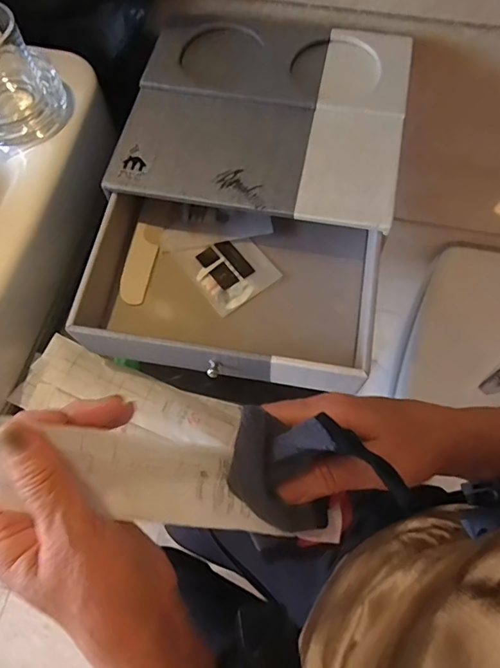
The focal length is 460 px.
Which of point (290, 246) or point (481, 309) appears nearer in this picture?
point (290, 246)

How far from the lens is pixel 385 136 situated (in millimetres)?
400

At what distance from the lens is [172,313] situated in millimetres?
413

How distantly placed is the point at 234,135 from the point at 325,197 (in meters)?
0.10

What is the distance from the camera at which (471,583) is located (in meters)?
0.24

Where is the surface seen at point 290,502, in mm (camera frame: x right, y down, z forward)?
(23, 97, 263)

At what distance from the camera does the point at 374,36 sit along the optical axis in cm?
43.4

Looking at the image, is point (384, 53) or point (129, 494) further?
point (384, 53)

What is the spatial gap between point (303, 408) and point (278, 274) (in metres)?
0.17

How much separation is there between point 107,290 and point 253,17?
12.43 inches

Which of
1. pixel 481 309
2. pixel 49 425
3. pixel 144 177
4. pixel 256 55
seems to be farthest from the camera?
pixel 481 309

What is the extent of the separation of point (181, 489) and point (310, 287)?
0.23 meters

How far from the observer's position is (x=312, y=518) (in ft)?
0.88

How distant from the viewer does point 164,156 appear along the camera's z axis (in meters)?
0.41

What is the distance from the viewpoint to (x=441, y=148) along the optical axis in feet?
1.87

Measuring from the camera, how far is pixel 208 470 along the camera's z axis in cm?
26.2

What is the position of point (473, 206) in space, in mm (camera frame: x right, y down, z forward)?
(329, -186, 674)

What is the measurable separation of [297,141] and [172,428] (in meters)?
0.28

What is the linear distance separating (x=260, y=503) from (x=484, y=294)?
604 mm

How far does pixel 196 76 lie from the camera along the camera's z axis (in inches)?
17.09

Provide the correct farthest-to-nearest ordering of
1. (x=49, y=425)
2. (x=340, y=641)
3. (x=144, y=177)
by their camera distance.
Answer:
(x=144, y=177) > (x=340, y=641) > (x=49, y=425)

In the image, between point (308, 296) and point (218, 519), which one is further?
point (308, 296)

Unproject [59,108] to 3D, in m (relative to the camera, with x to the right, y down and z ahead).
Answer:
(-0.196, -0.232, 0.473)
